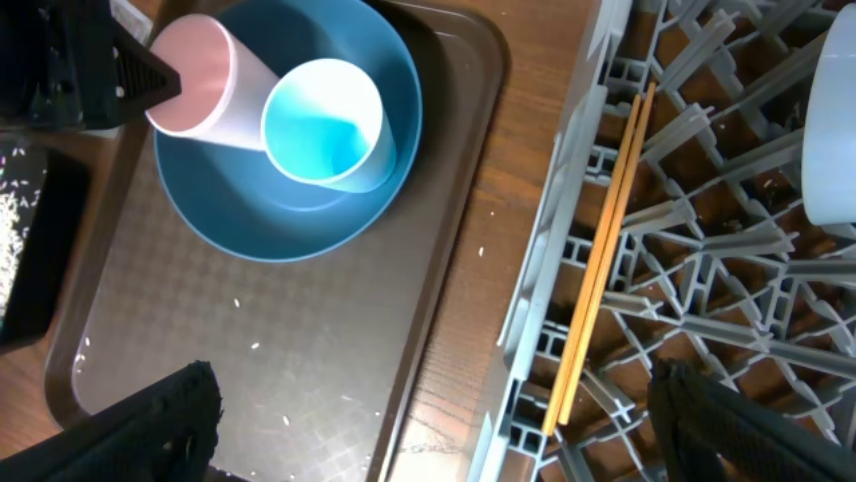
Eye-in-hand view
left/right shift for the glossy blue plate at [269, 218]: 12.5 centimeters left.
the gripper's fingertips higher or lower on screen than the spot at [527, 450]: Higher.
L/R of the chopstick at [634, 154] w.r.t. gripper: Right.
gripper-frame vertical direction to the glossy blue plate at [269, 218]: Down.
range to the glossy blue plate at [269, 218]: 34.5 centimeters.
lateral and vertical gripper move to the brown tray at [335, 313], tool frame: 7.0 centimeters left, 12.2 centimeters down.
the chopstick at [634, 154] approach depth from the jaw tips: 17.1 centimeters.
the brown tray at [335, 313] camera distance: 33.7 centimeters.
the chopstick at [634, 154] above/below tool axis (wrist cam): 1.3 centimeters up.
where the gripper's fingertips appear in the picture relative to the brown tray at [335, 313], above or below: Below.
